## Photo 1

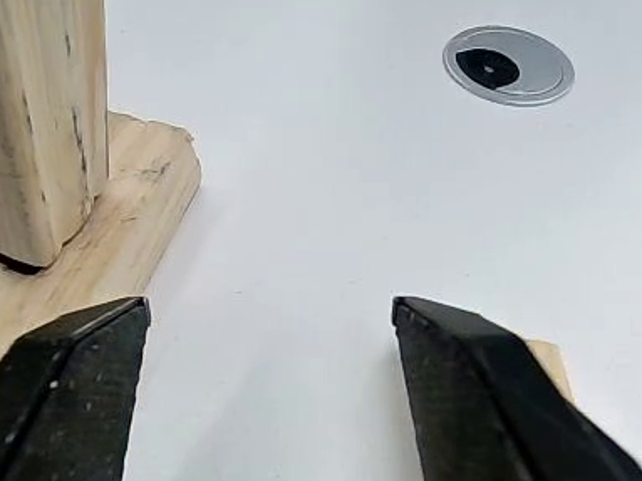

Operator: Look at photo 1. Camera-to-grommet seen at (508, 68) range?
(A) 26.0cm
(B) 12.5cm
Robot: A
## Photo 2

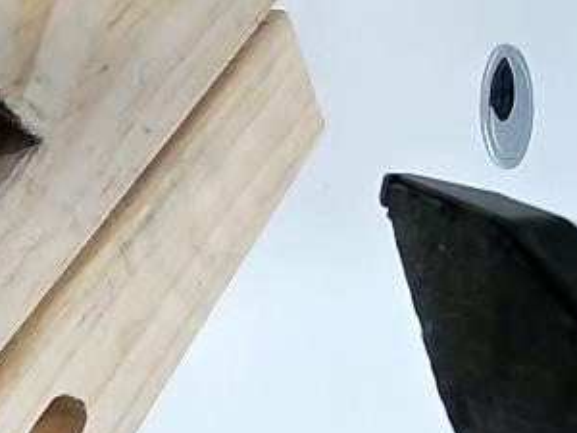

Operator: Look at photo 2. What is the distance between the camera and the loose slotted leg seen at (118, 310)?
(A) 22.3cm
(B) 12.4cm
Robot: B
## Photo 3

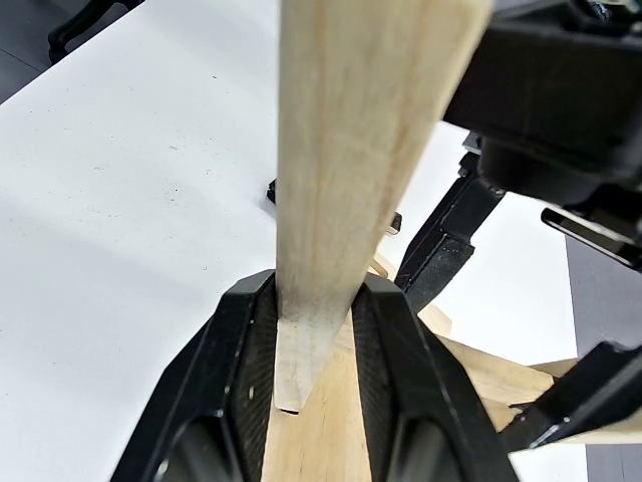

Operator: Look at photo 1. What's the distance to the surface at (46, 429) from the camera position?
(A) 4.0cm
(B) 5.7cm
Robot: B
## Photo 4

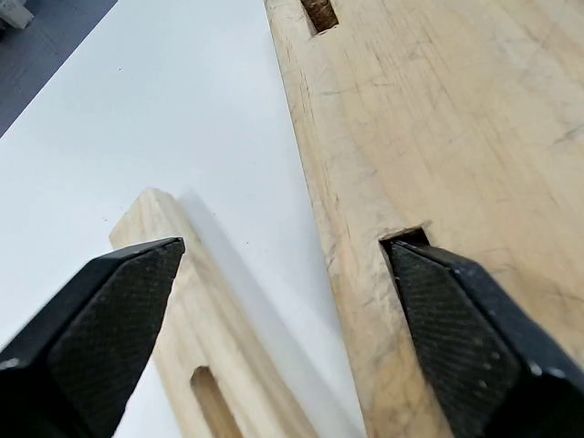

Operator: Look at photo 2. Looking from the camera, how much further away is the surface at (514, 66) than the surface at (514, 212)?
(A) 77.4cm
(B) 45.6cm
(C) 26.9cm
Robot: C
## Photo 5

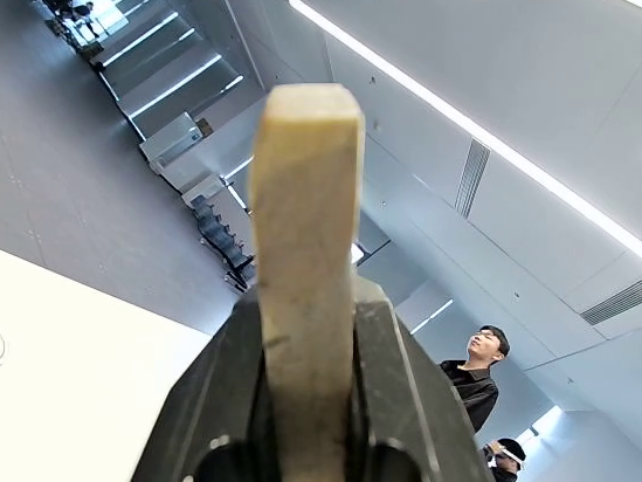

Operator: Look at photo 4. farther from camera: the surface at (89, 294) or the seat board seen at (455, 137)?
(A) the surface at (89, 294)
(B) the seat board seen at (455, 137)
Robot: B
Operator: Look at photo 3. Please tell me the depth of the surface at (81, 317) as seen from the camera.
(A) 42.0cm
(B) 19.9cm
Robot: B
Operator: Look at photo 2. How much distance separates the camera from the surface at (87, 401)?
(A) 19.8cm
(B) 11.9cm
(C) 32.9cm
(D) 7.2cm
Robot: B
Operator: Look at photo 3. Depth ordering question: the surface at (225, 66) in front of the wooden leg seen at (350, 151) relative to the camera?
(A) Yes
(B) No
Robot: B
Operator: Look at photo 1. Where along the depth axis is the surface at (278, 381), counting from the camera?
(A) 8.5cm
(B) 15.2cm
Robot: B
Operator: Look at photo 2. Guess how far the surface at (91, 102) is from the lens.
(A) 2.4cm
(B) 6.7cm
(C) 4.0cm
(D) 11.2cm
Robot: D
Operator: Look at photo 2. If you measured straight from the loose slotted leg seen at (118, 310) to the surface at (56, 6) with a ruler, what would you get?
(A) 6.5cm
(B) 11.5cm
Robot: A
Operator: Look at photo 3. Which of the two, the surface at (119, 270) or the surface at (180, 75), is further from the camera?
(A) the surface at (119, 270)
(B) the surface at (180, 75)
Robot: B
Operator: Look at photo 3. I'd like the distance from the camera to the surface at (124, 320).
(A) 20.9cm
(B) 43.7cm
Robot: A
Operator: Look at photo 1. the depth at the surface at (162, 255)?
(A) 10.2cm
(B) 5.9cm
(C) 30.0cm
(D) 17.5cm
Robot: D
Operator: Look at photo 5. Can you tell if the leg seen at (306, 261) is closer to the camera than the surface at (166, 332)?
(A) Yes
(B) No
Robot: A
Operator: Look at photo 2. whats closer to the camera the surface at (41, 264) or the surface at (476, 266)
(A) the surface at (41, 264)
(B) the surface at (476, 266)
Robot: B
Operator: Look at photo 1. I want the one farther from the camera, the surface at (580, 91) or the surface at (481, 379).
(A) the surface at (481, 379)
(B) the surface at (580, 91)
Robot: B
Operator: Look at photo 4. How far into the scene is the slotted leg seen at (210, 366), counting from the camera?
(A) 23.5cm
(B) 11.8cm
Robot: B
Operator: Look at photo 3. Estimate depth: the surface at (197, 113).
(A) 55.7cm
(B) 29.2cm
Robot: B
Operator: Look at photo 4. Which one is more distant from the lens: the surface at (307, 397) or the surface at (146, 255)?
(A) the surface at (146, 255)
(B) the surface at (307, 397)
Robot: B
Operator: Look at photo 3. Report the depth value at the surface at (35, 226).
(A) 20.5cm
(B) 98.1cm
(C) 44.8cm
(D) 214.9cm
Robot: A
